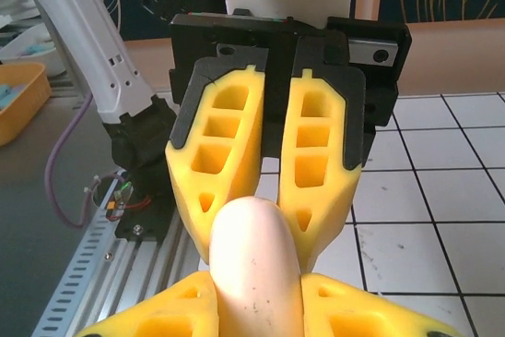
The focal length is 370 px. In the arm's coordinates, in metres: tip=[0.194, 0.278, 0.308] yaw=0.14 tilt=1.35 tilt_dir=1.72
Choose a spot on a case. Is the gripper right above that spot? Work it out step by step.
Case: pixel (252, 249)
Where the gripper would land: (261, 295)
Gap right in the picture ≈ -0.002 m
Gap up in the picture ≈ 0.001 m
Picture right, in the arm's axes = (cos(yaw), sin(yaw)) = (cos(0.14), sin(0.14)) = (0.990, 0.140)
Picture up, in the arm's axes = (-sin(yaw), cos(yaw)) = (-0.140, 0.990)
Move = gap right · picture right + gap up · picture up = -0.002 · (0.990, 0.140) + 0.001 · (-0.140, 0.990) = (-0.002, 0.001) m
New position = tip + move = (0.194, 0.278) + (-0.002, 0.001) = (0.192, 0.279) m
Distance to move = √((-0.002)² + 0.001²) = 0.002 m
Lined up (within 0.02 m)? 0.002 < 0.02, so yes
